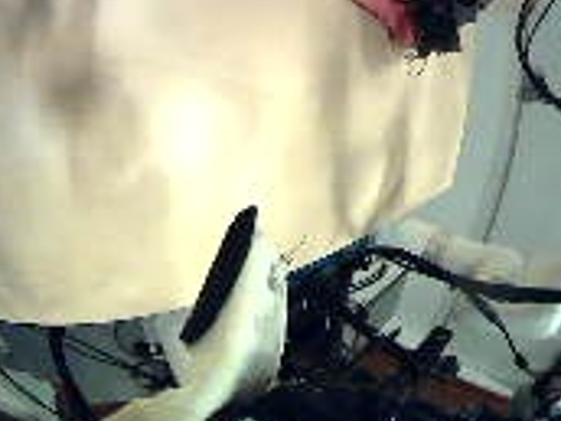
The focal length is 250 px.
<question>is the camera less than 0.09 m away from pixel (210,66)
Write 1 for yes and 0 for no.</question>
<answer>0</answer>
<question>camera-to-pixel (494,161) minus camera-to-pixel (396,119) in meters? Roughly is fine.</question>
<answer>0.55 m</answer>
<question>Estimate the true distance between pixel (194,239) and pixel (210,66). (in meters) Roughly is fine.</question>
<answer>0.16 m</answer>
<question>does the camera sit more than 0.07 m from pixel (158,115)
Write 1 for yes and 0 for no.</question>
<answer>1</answer>
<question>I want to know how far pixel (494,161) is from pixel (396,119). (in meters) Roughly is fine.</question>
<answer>0.97 m</answer>
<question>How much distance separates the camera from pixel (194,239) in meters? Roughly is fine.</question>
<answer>0.24 m</answer>
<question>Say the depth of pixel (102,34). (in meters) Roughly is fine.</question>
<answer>0.12 m</answer>
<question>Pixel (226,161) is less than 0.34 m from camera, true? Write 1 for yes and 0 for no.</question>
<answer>1</answer>
